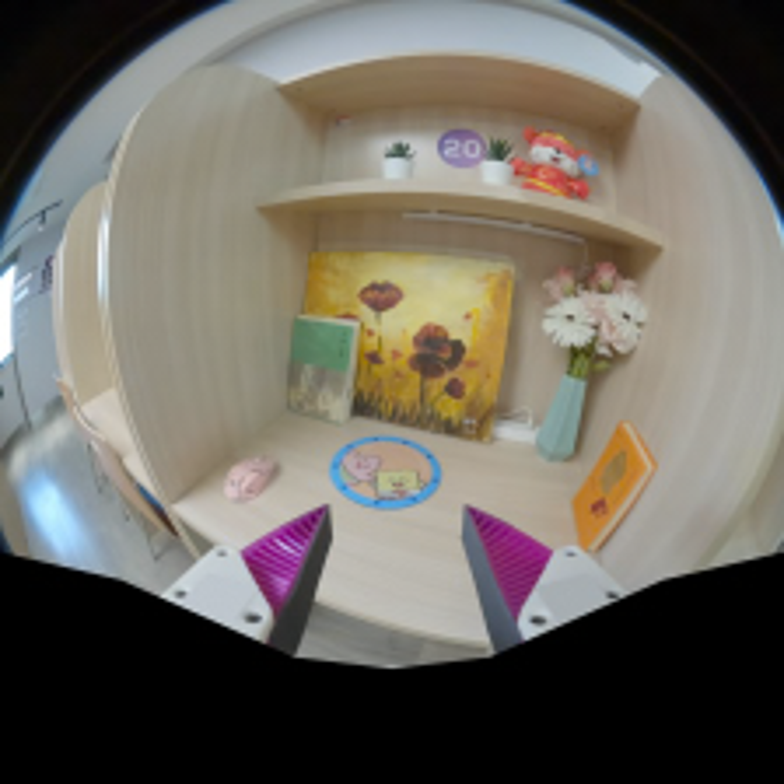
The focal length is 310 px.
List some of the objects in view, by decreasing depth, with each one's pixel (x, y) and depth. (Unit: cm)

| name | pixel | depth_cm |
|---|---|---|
| green book | [323, 351] | 70.6 |
| white power strip | [519, 432] | 69.1 |
| yellow flower painting | [432, 348] | 66.6 |
| round blue cartoon mat | [386, 474] | 57.5 |
| teal vase | [558, 435] | 57.3 |
| purple round sign | [460, 148] | 51.8 |
| pink computer mouse | [250, 477] | 48.5 |
| pink and white flower bouquet | [600, 316] | 43.4 |
| small potted plant | [397, 159] | 41.8 |
| red plush toy | [554, 166] | 40.7 |
| small potted plant | [498, 169] | 36.7 |
| orange book | [624, 467] | 35.5 |

